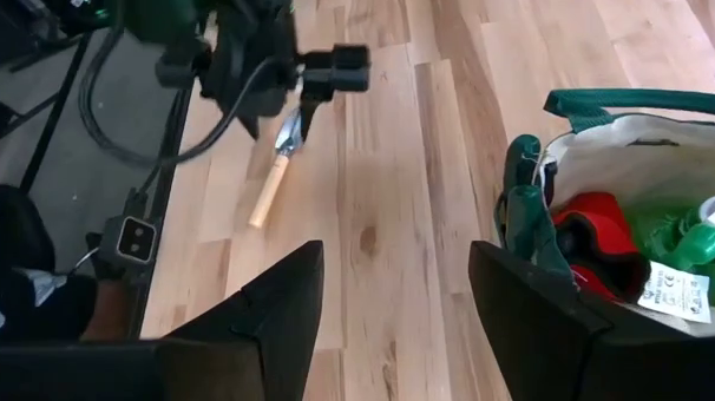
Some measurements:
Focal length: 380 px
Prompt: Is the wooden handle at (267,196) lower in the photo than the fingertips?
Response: No.

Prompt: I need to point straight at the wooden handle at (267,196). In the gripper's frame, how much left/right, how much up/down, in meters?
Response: Left: 0.120 meters, down: 0.098 meters.

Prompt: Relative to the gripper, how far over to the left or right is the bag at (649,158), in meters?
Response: Right: 0.179 meters.

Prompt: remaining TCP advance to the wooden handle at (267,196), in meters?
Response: 0.292 meters.

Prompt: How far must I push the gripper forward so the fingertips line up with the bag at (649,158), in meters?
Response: 0.151 meters.

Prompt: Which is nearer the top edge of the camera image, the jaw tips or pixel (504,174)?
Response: Pixel (504,174).

